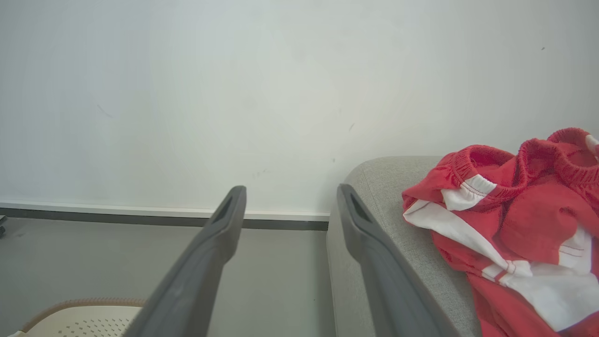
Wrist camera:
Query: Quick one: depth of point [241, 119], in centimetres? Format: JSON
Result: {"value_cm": 51.2}
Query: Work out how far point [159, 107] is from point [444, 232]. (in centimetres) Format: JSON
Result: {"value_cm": 57.2}
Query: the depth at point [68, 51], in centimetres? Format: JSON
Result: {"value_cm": 43.6}
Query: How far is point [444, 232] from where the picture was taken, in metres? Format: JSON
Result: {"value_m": 0.212}
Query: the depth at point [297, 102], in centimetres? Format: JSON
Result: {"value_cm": 49.2}
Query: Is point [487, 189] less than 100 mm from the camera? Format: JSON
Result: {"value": false}
